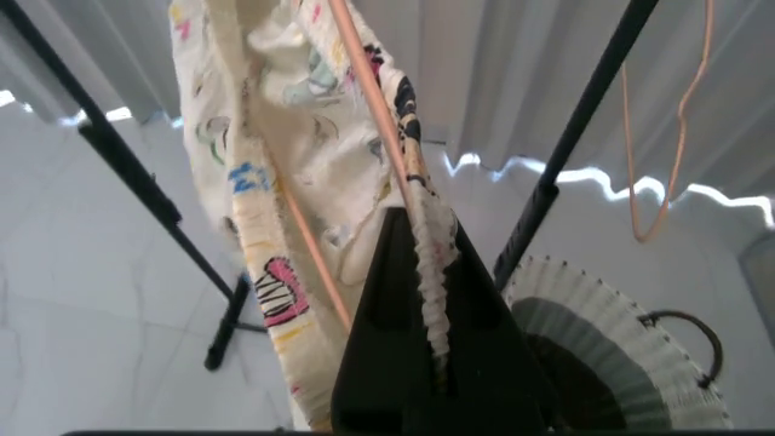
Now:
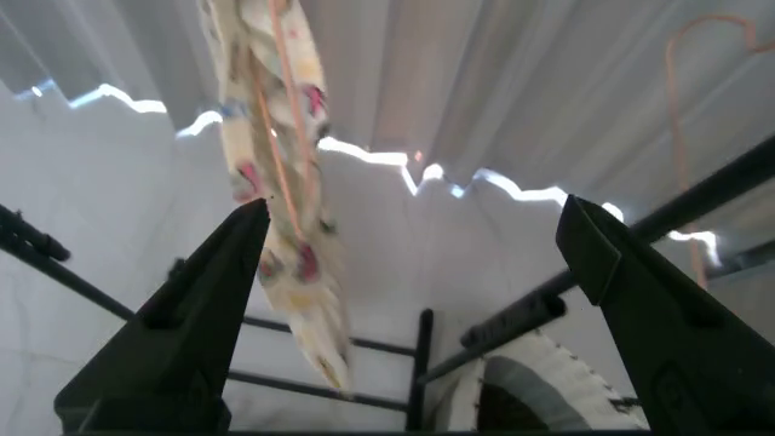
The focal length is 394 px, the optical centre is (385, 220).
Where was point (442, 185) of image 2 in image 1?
[480, 173]
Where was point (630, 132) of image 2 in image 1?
[650, 98]
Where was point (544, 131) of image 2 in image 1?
[568, 108]
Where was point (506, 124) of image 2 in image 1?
[532, 106]
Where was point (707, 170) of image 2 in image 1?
[739, 126]
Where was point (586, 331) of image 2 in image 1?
[633, 295]
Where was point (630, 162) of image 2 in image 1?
[657, 129]
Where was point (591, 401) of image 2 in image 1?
[623, 326]
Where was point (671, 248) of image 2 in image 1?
[720, 215]
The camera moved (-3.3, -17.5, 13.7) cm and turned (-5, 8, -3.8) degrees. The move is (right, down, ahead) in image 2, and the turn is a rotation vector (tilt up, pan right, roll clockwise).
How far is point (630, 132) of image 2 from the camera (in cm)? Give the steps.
In image 1: (650, 98)
Lens distortion: small
Without the rotation = (650, 98) rotated by (5, -8, 3.8) degrees = (590, 86)
Disparity in y = 86 − 132 = -46 px
Pixels from centre = 86 − 220 = -134 px
Depth = (focal length × move down − pixels from centre × move ahead) ÷ disparity = (394 × (-17.5) − (-134) × 13.7) ÷ (-46) = (-6895 − (-1835.8)) ÷ (-46) = -5059.2 ÷ (-46) = 110.0 cm
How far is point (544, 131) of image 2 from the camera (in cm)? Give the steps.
In image 1: (568, 108)
Lens distortion: small
Without the rotation = (568, 108) rotated by (5, -8, 3.8) degrees = (516, 87)
Disparity in y = 87 − 131 = -44 px
Pixels from centre = 87 − 220 = -133 px
Depth = (focal length × move down − pixels from centre × move ahead) ÷ disparity = (394 × (-17.5) − (-133) × 13.7) ÷ (-44) = (-6895 − (-1822.1)) ÷ (-44) = -5072.9 ÷ (-44) = 115.3 cm
